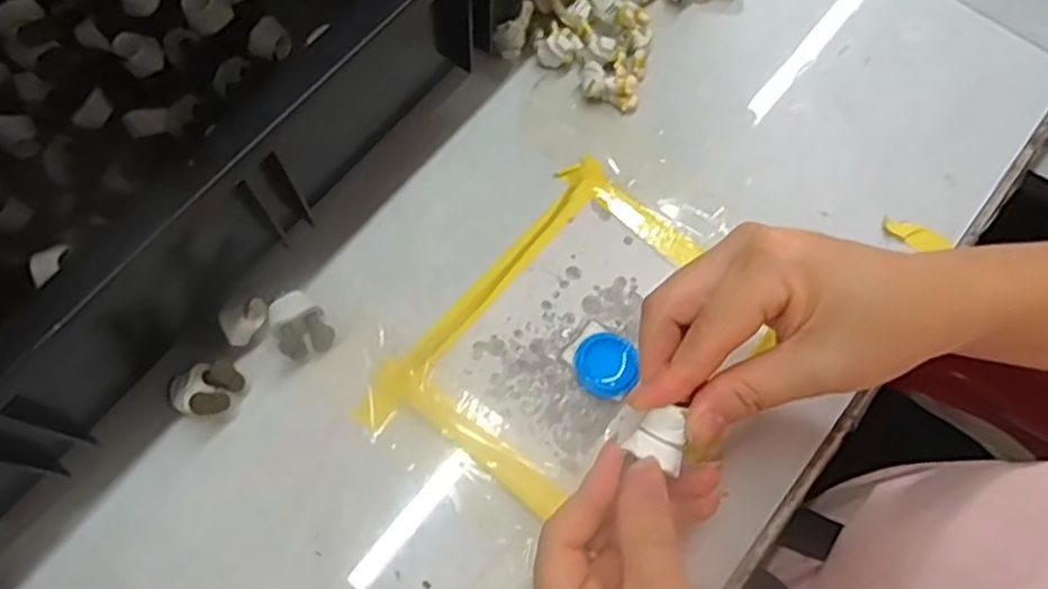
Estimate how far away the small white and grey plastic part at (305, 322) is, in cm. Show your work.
Opposite edges: (292, 290), (319, 353)
Actual size ≈ 3.1 cm
Size in the image = √((319 − 292)² + (353 − 290)²) = 69 px
Focal length ≈ 730 px
Distance = focal length × actual size / size in the image = 730 × 3.1 / 69 = 32.8 cm
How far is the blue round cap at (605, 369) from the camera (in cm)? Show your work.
Opposite edges: (606, 331), (606, 400)
Actual size ≈ 3.1 cm
Size in the image = 400 − 331 = 69 px
Distance = focal length × actual size / size in the image = 730 × 3.1 / 69 = 32.8 cm
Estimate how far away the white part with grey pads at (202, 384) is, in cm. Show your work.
Opposite edges: (168, 387), (247, 387)
Actual size ≈ 3.5 cm
Size in the image = 247 − 168 = 79 px
Distance = focal length × actual size / size in the image = 730 × 3.5 / 79 = 32.3 cm
